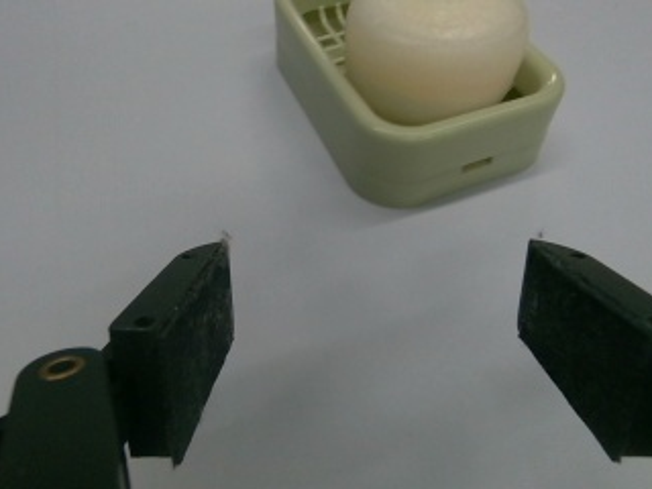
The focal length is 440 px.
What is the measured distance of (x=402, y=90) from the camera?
0.152m

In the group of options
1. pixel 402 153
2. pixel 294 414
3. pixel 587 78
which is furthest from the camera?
pixel 587 78

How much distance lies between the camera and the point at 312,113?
189mm

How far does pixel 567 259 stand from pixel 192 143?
153 millimetres

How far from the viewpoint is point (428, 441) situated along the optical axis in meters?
0.120

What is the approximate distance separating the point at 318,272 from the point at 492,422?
7.0cm

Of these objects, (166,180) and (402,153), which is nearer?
(402,153)

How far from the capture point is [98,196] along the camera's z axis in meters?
0.172

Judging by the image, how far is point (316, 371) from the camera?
0.431 feet

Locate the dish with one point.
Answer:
(418,166)

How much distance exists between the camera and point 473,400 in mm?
126

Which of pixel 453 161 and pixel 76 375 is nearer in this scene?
pixel 76 375

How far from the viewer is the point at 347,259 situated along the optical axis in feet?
0.506

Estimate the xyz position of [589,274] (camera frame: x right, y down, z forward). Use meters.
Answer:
(0.049, 0.005, 0.081)

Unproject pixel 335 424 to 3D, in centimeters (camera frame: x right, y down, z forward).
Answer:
(0.3, 5.0, 12.3)

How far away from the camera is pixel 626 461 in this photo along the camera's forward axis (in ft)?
0.372

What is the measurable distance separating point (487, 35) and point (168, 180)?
0.128 metres

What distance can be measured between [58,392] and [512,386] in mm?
116
